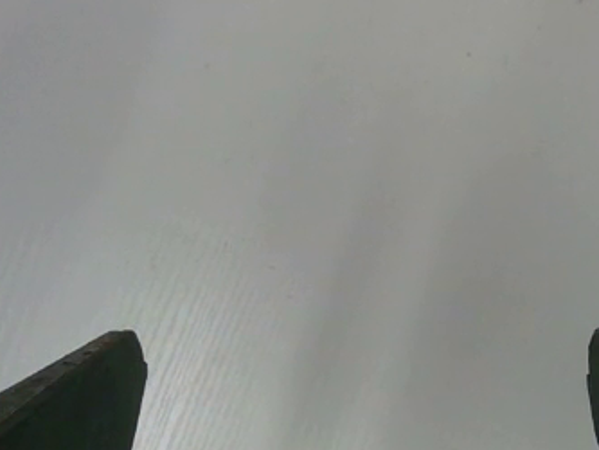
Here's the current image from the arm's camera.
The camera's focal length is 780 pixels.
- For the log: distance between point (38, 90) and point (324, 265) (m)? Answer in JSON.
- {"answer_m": 0.148}
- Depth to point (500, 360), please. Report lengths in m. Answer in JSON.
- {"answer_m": 0.333}
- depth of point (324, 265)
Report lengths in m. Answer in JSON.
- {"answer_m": 0.341}
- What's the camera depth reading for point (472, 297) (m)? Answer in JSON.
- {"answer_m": 0.338}
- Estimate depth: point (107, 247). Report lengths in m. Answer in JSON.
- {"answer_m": 0.345}
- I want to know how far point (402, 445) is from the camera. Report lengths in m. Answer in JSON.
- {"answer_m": 0.330}
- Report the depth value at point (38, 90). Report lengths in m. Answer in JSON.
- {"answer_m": 0.356}
